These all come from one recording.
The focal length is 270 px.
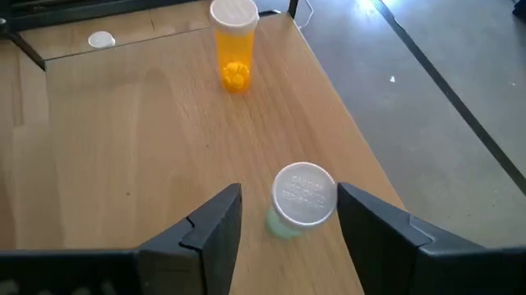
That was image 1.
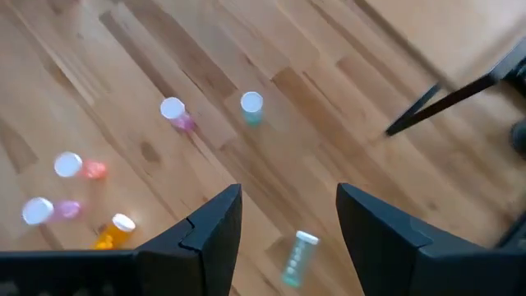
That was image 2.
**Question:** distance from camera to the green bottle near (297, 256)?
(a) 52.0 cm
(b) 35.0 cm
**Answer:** (b) 35.0 cm

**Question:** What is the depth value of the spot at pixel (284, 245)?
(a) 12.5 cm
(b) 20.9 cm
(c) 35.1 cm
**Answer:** (c) 35.1 cm

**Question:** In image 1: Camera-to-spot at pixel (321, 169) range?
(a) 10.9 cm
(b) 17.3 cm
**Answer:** (a) 10.9 cm

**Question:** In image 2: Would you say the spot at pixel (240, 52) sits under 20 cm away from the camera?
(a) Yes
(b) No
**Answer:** (b) No

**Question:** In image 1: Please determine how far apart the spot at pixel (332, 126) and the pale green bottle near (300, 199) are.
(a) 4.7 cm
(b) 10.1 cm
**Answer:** (b) 10.1 cm

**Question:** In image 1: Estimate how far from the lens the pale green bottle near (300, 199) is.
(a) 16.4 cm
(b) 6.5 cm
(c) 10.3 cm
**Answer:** (c) 10.3 cm

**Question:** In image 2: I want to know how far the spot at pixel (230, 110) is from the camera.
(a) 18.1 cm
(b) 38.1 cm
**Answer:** (b) 38.1 cm

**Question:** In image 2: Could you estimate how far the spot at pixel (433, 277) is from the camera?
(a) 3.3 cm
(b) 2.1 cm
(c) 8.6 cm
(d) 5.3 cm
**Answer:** (d) 5.3 cm

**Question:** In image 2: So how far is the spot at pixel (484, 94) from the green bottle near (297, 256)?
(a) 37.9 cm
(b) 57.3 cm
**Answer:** (a) 37.9 cm

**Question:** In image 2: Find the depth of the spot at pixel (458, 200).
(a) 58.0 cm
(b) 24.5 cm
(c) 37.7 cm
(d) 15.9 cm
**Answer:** (c) 37.7 cm

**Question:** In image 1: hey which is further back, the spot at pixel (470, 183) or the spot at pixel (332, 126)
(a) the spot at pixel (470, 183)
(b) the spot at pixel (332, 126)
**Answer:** (a) the spot at pixel (470, 183)

